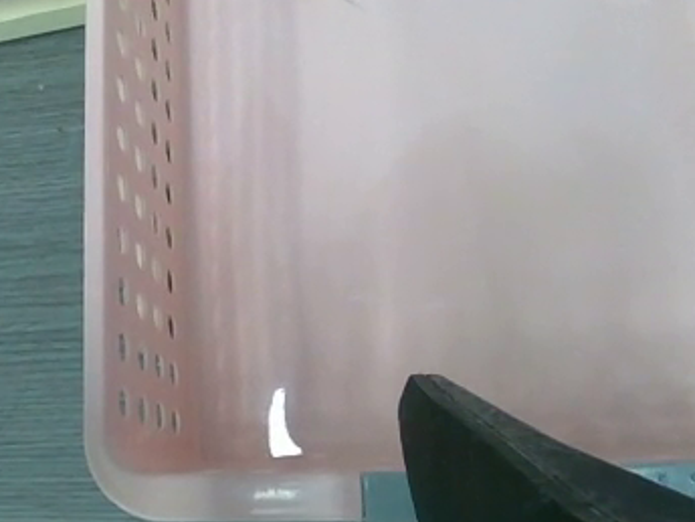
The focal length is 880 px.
Q: what is distance of the spot at pixel <530, 197> to the camera
Tell me briefly.
A: I'd estimate 30.1 cm.
Q: distance camera the spot at pixel <421, 486>
Tell me briefly.
A: Depth: 14.2 cm.
Q: Not the pixel distance, the real one: how far is the spot at pixel <621, 152> from the spot at pixel <530, 197>? Tell me briefly.
A: ~3.2 cm
Q: How far into the scene is the spot at pixel <3, 181>, counting from the camera? Tell me briefly.
A: About 31.4 cm.
Q: Of the spot at pixel <192, 369> and the spot at pixel <469, 518>, which sits deeper in the scene? Tell me briefly.
A: The spot at pixel <192, 369> is further away.
Q: What's the depth to the spot at pixel <621, 152>? Tell me briefly.
A: I'd estimate 30.3 cm.
